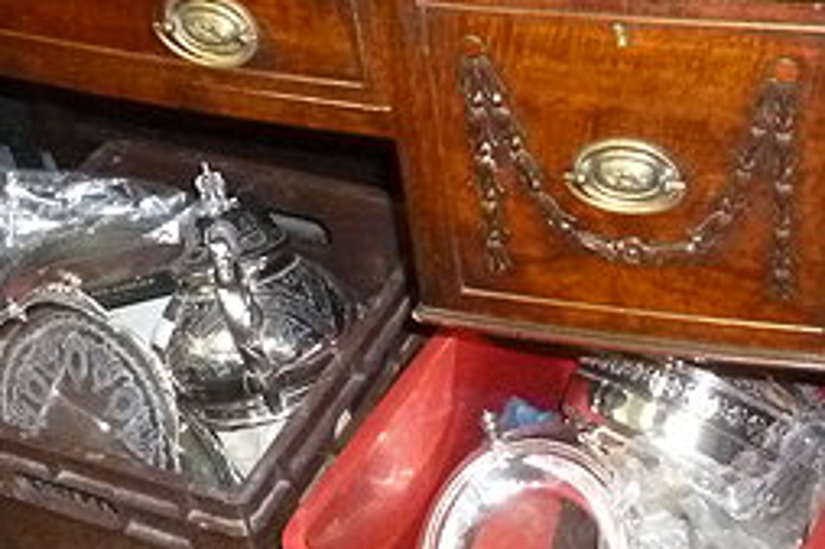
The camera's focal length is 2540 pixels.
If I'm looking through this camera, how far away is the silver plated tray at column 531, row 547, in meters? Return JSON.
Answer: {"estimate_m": 1.99}
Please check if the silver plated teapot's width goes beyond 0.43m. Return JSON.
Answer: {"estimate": false}
